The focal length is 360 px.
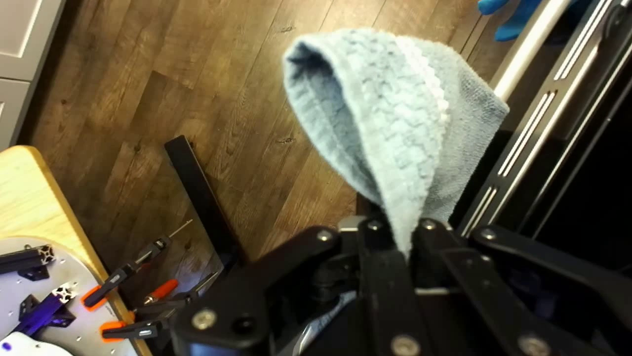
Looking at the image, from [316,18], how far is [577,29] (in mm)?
908

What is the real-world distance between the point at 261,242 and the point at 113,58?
0.81 meters

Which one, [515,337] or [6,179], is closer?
[515,337]

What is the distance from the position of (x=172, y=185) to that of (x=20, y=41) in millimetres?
611

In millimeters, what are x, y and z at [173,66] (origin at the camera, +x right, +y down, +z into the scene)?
(-492, -382, 1233)

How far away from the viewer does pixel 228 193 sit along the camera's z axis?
1272 millimetres

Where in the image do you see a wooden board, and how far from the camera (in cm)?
(30, 187), 55.3 cm

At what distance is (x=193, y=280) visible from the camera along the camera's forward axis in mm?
1340

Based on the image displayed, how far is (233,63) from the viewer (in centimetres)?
122.2

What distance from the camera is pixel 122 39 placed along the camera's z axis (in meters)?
1.23

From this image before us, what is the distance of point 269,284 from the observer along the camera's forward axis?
0.318 feet

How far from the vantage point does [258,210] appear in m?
1.27

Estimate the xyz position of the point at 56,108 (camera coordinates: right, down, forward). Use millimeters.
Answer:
(-917, -247, 1271)

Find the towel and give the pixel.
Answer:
(395, 98)

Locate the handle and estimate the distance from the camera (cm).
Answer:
[528,49], 40.3 cm

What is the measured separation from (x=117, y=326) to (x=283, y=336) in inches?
22.43

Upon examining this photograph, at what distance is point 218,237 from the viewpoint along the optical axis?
1.21m

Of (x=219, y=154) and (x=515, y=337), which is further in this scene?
(x=219, y=154)

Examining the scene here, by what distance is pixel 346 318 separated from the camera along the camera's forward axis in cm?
8.8

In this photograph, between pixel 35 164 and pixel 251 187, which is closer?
pixel 35 164
